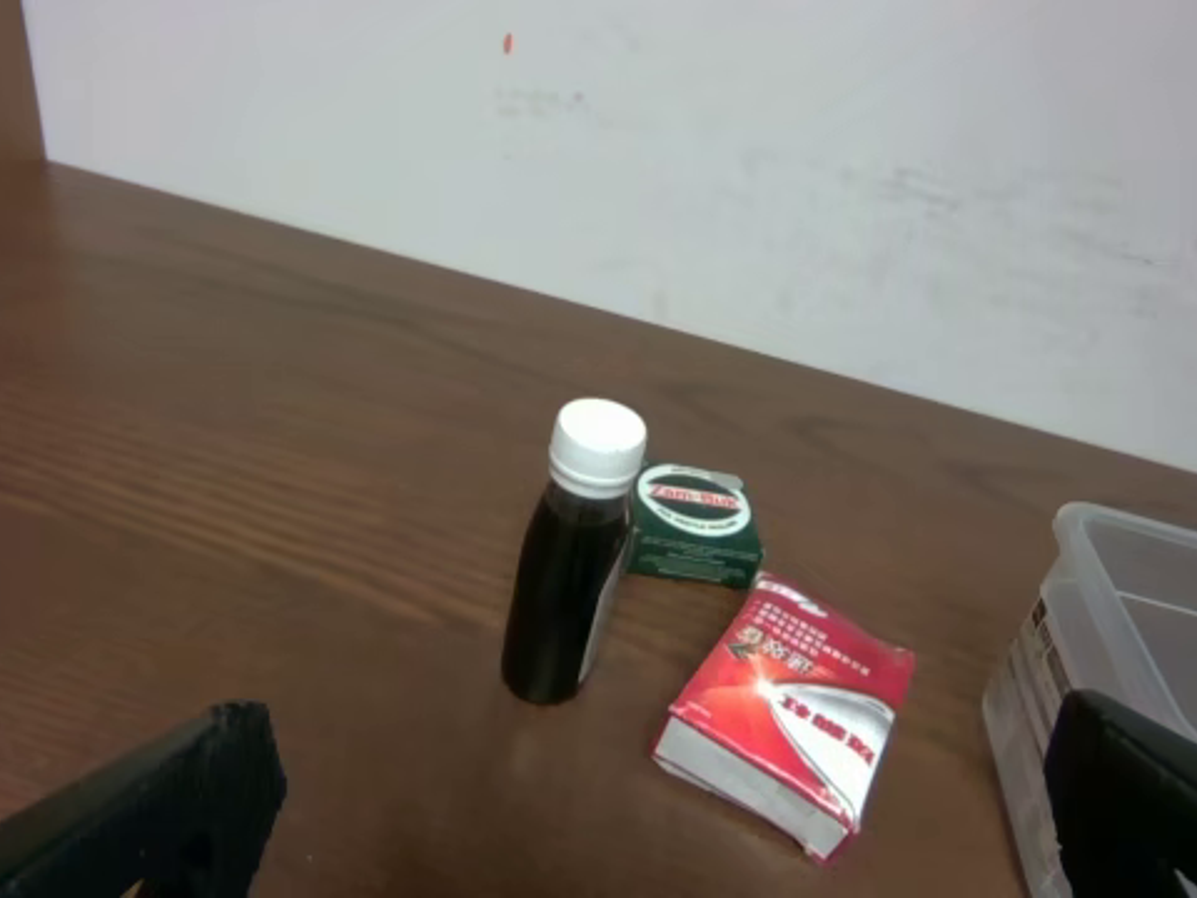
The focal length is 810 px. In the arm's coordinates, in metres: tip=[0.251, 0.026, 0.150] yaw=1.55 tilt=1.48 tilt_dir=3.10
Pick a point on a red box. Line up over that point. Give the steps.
Red box: at (774, 737)
Going straight down, the gripper lands: below the picture
Offset right in the picture ≈ 0.076 m
Offset up in the picture ≈ 0.116 m
Picture right, in the arm's axes = (cos(yaw), sin(yaw)) = (cos(1.55), sin(1.55)) = (0.021, 1.000)
Picture up, in the arm's axes = (-sin(yaw), cos(yaw)) = (-1.000, 0.021)
Move = offset right * picture right + offset up * picture up = 0.076 * (0.021, 1.000) + 0.116 * (-1.000, 0.021) = (-0.114, 0.078) m
New position = tip + move = (0.251, 0.026) + (-0.114, 0.078) = (0.137, 0.104) m
Distance to move = sqrt((-0.114)^2 + 0.078^2) = 0.138 m
Lined up to begin with (within 0.02 m)? 0.138 >= 0.02, so no
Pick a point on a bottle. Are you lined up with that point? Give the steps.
Bottle: at (569, 569)
Going straight down, the gripper lands: below the picture
Offset right in the picture ≈ -0.001 m
Offset up in the picture ≈ 0.144 m
Picture right, in the arm's axes = (cos(yaw), sin(yaw)) = (cos(1.55), sin(1.55)) = (0.021, 1.000)
Picture up, in the arm's axes = (-sin(yaw), cos(yaw)) = (-1.000, 0.021)
Move = offset right * picture right + offset up * picture up = -0.001 * (0.021, 1.000) + 0.144 * (-1.000, 0.021) = (-0.144, 0.002) m
New position = tip + move = (0.251, 0.026) + (-0.144, 0.002) = (0.107, 0.028) m
Distance to move = sqrt((-0.144)^2 + 0.002^2) = 0.144 m
Lined up (within 0.02 m)? 0.144 >= 0.02, so no
